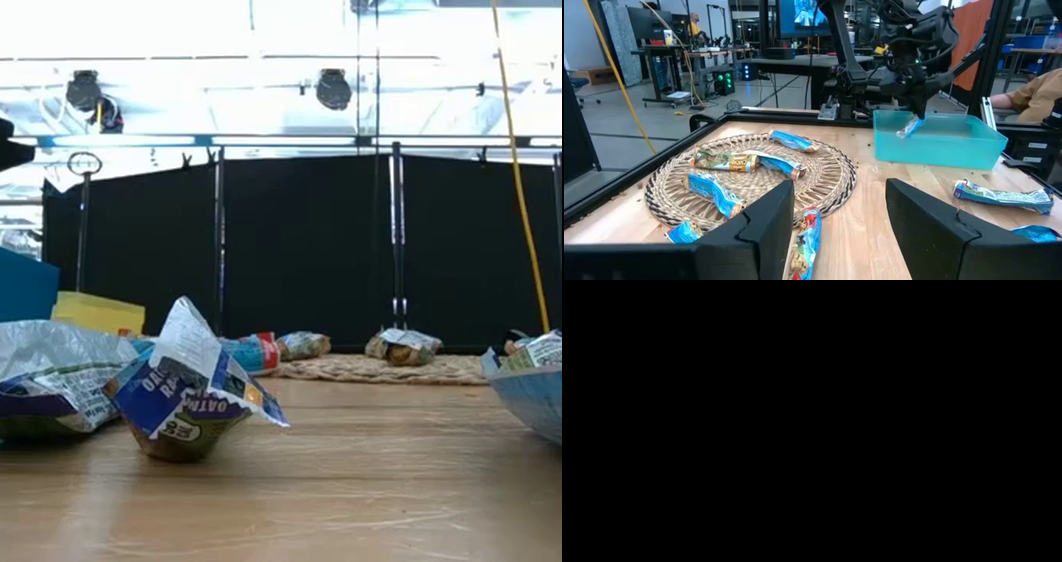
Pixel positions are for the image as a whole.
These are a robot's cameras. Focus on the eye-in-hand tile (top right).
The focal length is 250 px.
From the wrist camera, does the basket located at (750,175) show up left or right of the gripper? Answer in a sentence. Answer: I'd say left.
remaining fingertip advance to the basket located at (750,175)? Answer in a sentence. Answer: It's 31.2 cm.
